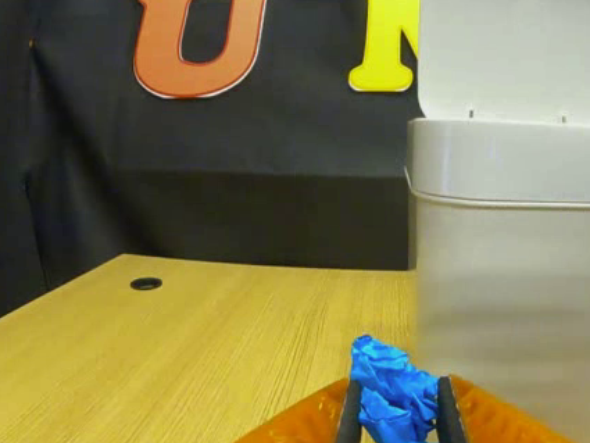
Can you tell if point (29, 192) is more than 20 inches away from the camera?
Yes

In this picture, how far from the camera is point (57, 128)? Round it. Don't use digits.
Thirty-two inches

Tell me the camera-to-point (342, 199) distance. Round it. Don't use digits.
Twenty-nine inches

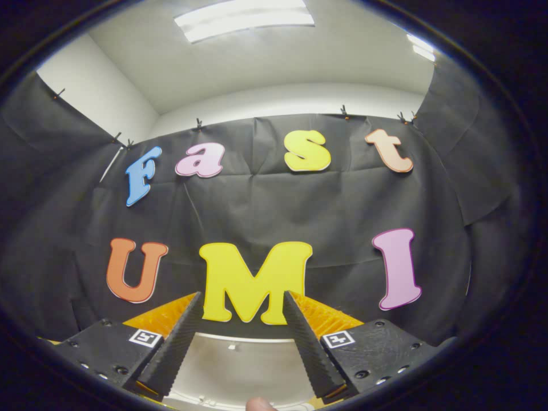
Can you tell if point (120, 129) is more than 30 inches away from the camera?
Yes

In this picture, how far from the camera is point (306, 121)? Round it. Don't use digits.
Thirty-one inches

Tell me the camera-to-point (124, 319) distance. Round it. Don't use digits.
Fourteen inches

